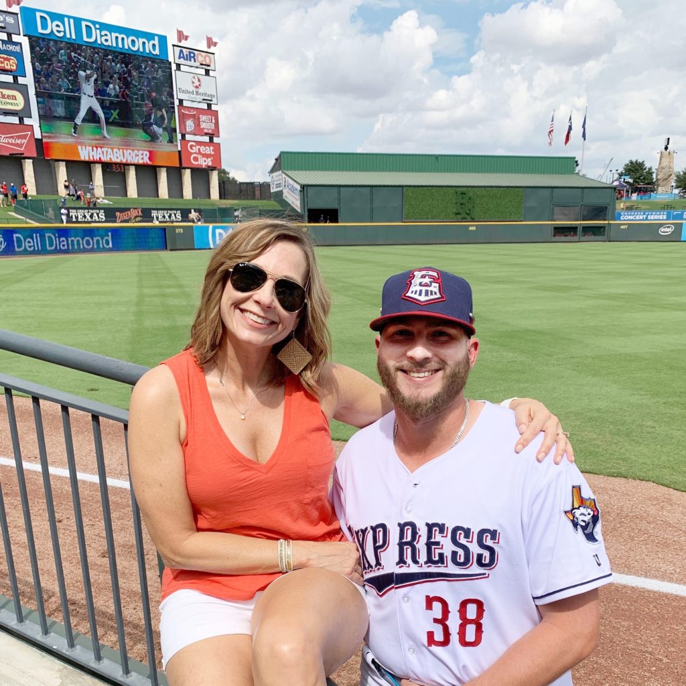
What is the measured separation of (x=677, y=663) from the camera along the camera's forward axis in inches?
106

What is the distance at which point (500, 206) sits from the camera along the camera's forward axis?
43438mm

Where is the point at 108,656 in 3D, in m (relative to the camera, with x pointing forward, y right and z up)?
(2.51, -1.04, -1.39)

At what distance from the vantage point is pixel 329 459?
2.12 metres

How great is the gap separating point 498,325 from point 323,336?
8.68 metres

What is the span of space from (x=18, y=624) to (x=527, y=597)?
2307 mm

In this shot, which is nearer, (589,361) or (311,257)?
(311,257)

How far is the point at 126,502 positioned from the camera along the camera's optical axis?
4.28 m

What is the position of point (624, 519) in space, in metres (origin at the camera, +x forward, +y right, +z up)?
(3.97, 1.97, -1.23)

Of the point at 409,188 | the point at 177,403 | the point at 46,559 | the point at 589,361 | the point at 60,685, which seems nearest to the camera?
the point at 177,403

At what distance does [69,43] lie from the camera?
163 feet

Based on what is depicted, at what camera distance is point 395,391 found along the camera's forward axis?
6.38ft

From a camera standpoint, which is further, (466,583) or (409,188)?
(409,188)

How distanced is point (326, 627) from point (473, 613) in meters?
0.46

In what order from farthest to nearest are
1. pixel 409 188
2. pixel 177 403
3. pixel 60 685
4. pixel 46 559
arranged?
pixel 409 188 → pixel 46 559 → pixel 60 685 → pixel 177 403

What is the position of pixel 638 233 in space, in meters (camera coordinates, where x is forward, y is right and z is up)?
(40.31, 20.96, 7.78)

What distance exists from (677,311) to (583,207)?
36929 millimetres

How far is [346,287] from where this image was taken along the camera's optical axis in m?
15.9

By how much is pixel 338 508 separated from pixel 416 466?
1.47ft

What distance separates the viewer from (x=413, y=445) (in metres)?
1.96

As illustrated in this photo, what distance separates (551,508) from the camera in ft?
5.45

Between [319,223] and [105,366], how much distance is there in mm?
37153

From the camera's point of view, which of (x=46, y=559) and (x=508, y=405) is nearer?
(x=508, y=405)
